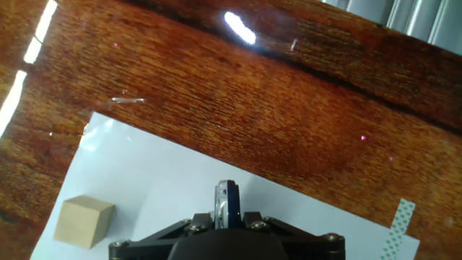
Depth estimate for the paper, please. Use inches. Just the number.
11.0
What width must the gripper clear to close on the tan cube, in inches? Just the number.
1.5
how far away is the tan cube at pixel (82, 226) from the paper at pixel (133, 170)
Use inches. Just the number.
2.3
